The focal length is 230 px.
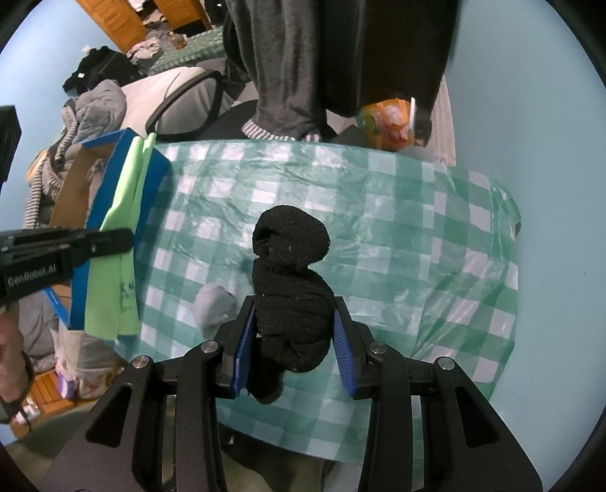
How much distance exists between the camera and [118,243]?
5.38 inches

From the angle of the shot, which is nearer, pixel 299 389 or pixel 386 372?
pixel 386 372

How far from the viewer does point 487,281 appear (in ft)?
0.653

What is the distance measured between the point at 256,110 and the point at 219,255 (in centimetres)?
52.2

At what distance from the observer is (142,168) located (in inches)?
5.98

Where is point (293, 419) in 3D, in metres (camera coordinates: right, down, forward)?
(0.000, 0.202, 0.215)

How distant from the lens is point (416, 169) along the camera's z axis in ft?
0.828

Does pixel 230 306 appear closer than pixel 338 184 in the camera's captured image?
Yes

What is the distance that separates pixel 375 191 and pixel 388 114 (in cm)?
61.8

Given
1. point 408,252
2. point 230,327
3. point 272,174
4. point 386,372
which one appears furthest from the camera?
point 272,174

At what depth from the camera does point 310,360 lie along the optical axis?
0.292ft

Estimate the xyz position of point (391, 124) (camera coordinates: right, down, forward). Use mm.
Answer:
(335, -415, 678)

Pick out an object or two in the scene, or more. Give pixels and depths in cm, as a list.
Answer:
- small pale sock (213, 309): 22.4 cm

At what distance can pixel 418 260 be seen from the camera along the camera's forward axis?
0.229 metres

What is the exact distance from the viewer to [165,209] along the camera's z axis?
32.7 cm

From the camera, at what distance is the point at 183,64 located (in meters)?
1.176

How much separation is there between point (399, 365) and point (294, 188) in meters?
0.247

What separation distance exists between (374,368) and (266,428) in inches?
9.47
